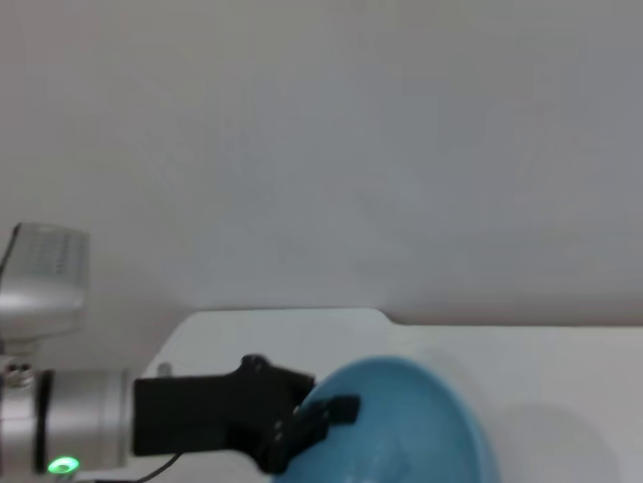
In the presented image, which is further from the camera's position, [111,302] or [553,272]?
[111,302]

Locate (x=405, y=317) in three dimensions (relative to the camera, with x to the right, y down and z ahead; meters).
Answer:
(0.081, 0.078, 0.636)

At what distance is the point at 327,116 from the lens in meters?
0.46

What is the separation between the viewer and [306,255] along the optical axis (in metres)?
0.63

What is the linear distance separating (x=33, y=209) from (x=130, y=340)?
1.163 ft

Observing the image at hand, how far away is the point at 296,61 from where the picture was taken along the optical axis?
434 millimetres

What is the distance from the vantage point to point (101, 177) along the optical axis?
0.69m

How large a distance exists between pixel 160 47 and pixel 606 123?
1.094ft

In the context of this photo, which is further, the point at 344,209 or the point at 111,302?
the point at 111,302

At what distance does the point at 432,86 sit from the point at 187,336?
60.1 cm

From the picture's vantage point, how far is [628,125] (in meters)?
0.35

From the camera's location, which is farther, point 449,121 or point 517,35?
point 449,121

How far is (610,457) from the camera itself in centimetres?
39.6

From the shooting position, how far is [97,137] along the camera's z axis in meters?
0.63

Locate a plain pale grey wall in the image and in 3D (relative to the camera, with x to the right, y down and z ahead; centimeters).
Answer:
(323, 141), at (-0.4, -8.1, 48.4)

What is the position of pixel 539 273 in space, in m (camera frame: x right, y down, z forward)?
(0.168, 0.024, 0.489)

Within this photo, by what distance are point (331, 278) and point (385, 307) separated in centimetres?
6.5

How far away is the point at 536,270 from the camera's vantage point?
0.49m
